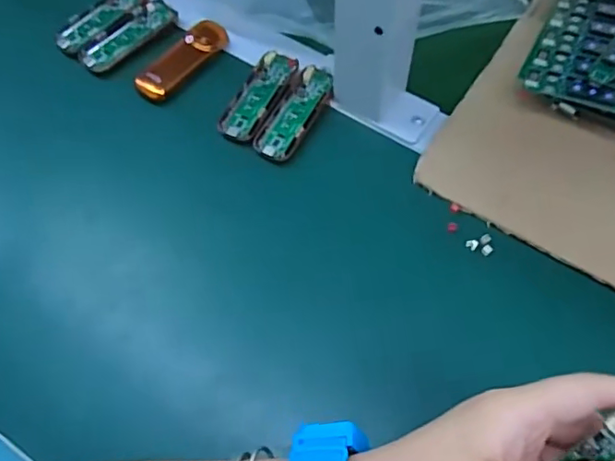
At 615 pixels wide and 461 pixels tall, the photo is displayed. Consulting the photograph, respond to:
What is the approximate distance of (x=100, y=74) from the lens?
424 millimetres

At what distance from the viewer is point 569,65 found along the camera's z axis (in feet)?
1.235

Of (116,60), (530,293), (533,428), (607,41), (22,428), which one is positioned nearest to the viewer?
(533,428)

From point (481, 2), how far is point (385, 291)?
0.851 ft

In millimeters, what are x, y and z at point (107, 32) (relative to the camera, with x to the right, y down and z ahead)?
(-155, -154, 433)

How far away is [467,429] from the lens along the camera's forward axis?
0.676ft

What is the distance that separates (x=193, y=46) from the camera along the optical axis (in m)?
0.419

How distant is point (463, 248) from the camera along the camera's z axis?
350 mm

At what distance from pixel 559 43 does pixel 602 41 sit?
2.9 centimetres

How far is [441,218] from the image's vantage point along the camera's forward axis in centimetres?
35.7

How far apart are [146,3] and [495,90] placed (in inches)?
11.16

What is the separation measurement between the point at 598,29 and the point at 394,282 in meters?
0.240

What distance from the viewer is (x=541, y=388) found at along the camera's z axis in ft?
0.686

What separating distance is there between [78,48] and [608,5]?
1.327 ft

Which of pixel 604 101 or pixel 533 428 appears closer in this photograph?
pixel 533 428

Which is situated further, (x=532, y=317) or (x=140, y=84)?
(x=140, y=84)

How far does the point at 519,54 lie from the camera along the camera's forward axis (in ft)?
1.346

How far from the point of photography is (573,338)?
321 mm

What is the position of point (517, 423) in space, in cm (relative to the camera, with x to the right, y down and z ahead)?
(8.2, 7.5, 20.2)

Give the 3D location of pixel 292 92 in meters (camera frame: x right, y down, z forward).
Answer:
(-0.010, -0.101, 0.399)

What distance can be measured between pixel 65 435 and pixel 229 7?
106.8 cm

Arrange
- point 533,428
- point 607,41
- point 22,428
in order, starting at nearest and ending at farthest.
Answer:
point 533,428, point 607,41, point 22,428

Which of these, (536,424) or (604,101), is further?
(604,101)
